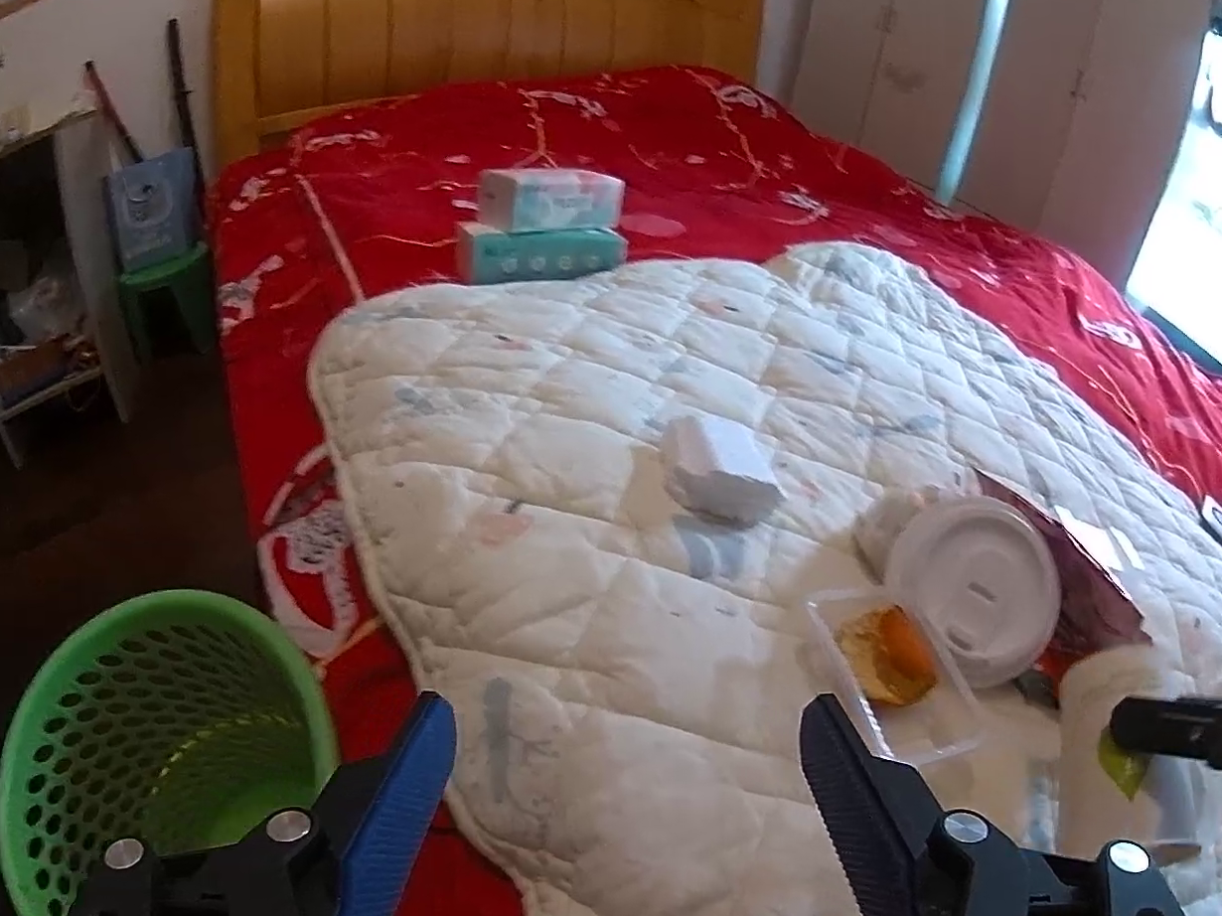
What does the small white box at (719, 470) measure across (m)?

approximately 0.068 m

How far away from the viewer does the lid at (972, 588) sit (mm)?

approximately 250 mm

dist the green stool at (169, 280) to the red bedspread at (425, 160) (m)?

approximately 0.813 m

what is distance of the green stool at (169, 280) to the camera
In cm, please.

approximately 109.0 cm

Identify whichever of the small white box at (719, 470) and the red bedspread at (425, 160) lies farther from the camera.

the red bedspread

